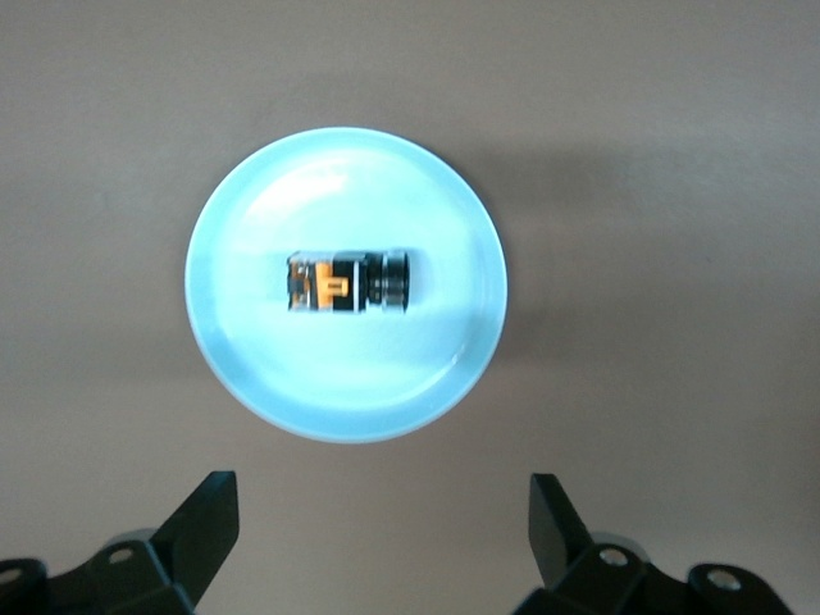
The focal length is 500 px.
If I'm the end effector, what's the offset to the light blue plate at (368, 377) from my fingertips?
Answer: left: 0.019 m, up: 0.008 m, forward: 0.155 m
